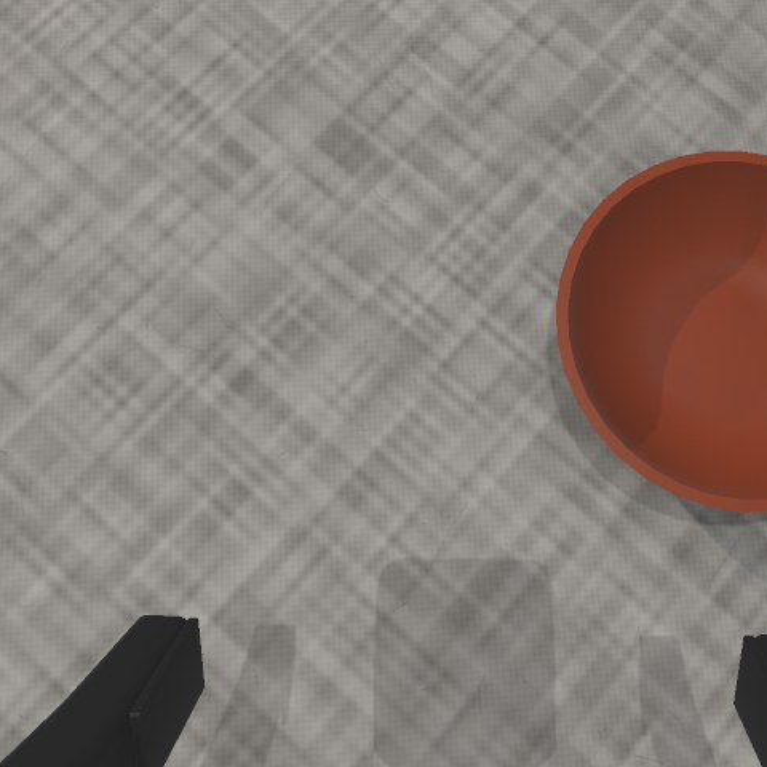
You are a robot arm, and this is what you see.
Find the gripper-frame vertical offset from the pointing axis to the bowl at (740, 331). 28 millimetres up
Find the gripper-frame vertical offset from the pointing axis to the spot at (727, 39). 109 millimetres up
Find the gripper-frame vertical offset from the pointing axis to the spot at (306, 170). 70 millimetres up
